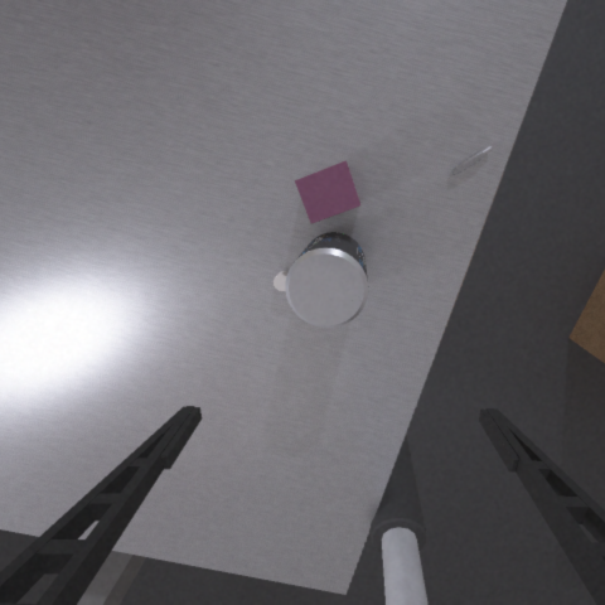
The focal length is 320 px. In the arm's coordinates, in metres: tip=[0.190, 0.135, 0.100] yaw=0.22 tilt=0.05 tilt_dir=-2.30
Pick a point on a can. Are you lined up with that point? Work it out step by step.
Can: pixel (328, 281)
Spot straight below the gripper: (349, 283)
Offset right in the picture ≈ -0.018 m
Offset up in the picture ≈ 0.000 m
Picture right, in the arm's axes = (cos(yaw), sin(yaw)) = (cos(0.22), sin(0.22)) = (0.976, 0.218)
Picture up, in the arm's axes = (-sin(yaw), cos(yaw)) = (-0.218, 0.976)
Move = offset right * picture right + offset up * picture up = -0.018 * (0.976, 0.218) + 0.000 * (-0.218, 0.976) = (-0.018, -0.004) m
Goal = tip + move = (0.190, 0.135) + (-0.018, -0.004) = (0.172, 0.131) m
Length of the move = sqrt((-0.018)^2 + (-0.004)^2) = 0.018 m
Lined up (within 0.02 m)? 0.018 < 0.02, so yes
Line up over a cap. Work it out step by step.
Cap: pixel (280, 280)
Spot straight below the gripper: (349, 283)
Offset right in the picture ≈ -0.082 m
Offset up in the picture ≈ -0.027 m
Picture right, in the arm's axes = (cos(yaw), sin(yaw)) = (cos(0.22), sin(0.22)) = (0.976, 0.218)
Picture up, in the arm's axes = (-sin(yaw), cos(yaw)) = (-0.218, 0.976)
Move = offset right * picture right + offset up * picture up = -0.082 * (0.976, 0.218) + (-0.027) * (-0.218, 0.976) = (-0.074, -0.044) m
Goal = tip + move = (0.190, 0.135) + (-0.074, -0.044) = (0.116, 0.091) m
Length of the move = sqrt((-0.074)^2 + (-0.044)^2) = 0.086 m
Lined up to begin with (within 0.02 m)? 0.086 >= 0.02, so no
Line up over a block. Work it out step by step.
Block: pixel (328, 192)
Spot straight below the gripper: (349, 283)
Offset right in the picture ≈ -0.023 m
Offset up in the picture ≈ 0.073 m
Picture right, in the arm's axes = (cos(yaw), sin(yaw)) = (cos(0.22), sin(0.22)) = (0.976, 0.218)
Picture up, in the arm's axes = (-sin(yaw), cos(yaw)) = (-0.218, 0.976)
Move = offset right * picture right + offset up * picture up = -0.023 * (0.976, 0.218) + 0.073 * (-0.218, 0.976) = (-0.038, 0.066) m
Goal = tip + move = (0.190, 0.135) + (-0.038, 0.066) = (0.152, 0.201) m
Length of the move = sqrt((-0.038)^2 + 0.066^2) = 0.076 m
Lined up to begin with (within 0.02 m)? 0.076 >= 0.02, so no
